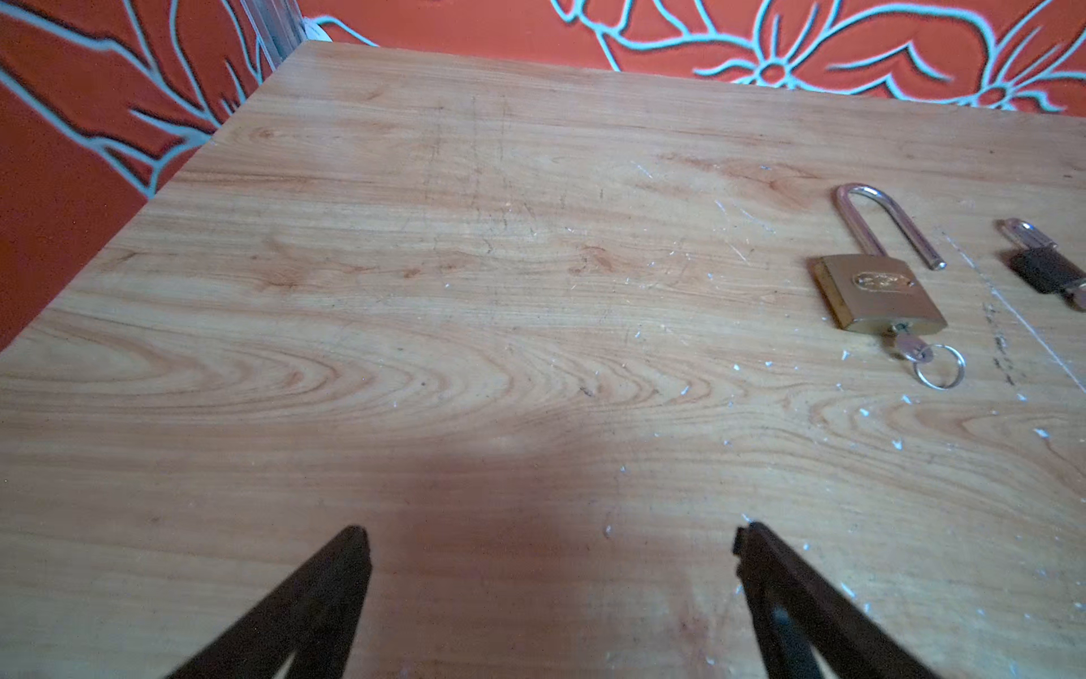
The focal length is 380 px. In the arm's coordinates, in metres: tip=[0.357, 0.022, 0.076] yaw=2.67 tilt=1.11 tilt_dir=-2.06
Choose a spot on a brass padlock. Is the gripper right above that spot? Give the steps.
Brass padlock: at (880, 303)
Where the gripper would land: (541, 577)
Error right in the picture: about 0.190 m
Error up in the picture: about 0.120 m
Picture right, in the arm's axes = (cos(yaw), sin(yaw)) = (cos(2.67), sin(2.67)) = (-0.891, 0.454)
Picture up, in the arm's axes = (-sin(yaw), cos(yaw)) = (-0.454, -0.891)
Move = error right * picture right + error up * picture up = 0.190 * (-0.891, 0.454) + 0.120 * (-0.454, -0.891) = (-0.224, -0.021) m
Target = tip + move = (0.357, 0.022) + (-0.224, -0.021) = (0.133, 0.001) m
Length of the move = sqrt((-0.224)^2 + (-0.021)^2) = 0.225 m
Lined up (within 0.02 m)? 0.225 >= 0.02, so no
